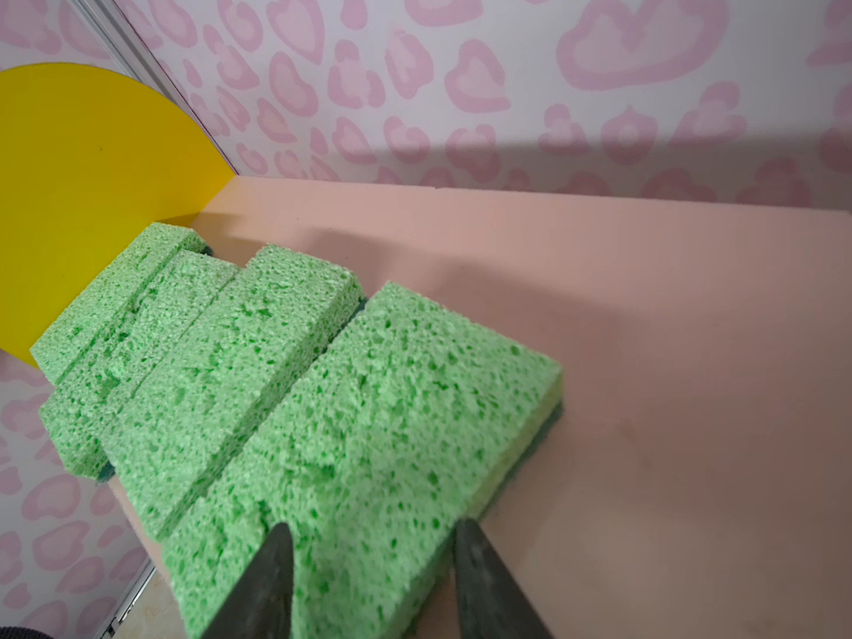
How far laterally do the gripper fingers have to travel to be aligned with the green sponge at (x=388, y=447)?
Right 6 millimetres
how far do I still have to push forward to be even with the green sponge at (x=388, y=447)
20 millimetres
